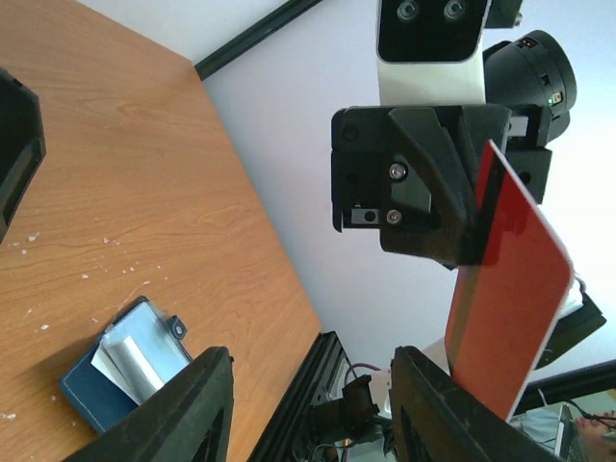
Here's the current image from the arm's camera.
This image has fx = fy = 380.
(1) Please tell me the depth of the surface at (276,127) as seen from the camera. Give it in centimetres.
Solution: It's roughly 91.2 cm from the lens.
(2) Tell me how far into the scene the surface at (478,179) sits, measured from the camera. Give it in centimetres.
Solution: It's roughly 11.0 cm from the lens.
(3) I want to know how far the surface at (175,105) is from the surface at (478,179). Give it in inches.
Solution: It's about 28.3 in.
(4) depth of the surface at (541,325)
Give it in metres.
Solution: About 0.071 m.
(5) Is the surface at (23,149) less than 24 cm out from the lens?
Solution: no
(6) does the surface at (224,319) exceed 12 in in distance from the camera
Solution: yes
